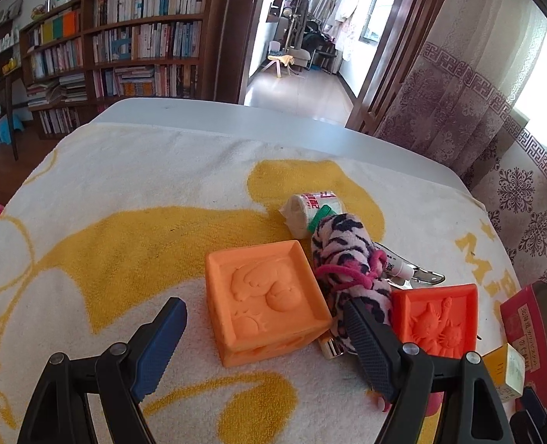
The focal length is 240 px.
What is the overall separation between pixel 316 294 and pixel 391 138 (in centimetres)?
59.0

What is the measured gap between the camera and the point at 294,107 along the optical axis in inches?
87.39

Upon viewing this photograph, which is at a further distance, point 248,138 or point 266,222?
point 248,138

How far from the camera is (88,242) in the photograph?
15.3 cm

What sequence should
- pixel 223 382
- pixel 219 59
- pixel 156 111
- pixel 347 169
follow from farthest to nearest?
pixel 219 59
pixel 156 111
pixel 347 169
pixel 223 382

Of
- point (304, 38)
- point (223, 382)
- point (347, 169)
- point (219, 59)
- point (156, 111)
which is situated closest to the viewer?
point (223, 382)

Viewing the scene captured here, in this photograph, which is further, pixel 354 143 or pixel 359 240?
pixel 354 143

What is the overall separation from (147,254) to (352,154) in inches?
12.35

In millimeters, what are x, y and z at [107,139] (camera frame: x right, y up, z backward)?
(-220, 116, -248)

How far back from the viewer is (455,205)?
327mm

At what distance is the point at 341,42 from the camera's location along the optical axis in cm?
238.3

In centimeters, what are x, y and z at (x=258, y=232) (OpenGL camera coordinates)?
(-1.3, -0.9, -19.9)

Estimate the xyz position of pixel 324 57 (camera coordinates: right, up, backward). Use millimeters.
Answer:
(912, 2909, -3392)

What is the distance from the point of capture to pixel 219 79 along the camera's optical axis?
1.182m

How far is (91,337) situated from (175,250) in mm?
93

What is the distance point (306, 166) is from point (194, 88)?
1.126 m

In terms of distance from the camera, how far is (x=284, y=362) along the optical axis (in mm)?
133

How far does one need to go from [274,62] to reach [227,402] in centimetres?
355.1

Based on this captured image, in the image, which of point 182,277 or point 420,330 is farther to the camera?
point 182,277

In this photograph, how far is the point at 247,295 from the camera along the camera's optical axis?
0.110 meters

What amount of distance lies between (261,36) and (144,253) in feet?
10.026

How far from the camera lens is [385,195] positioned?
285 millimetres

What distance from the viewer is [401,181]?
1.064 feet
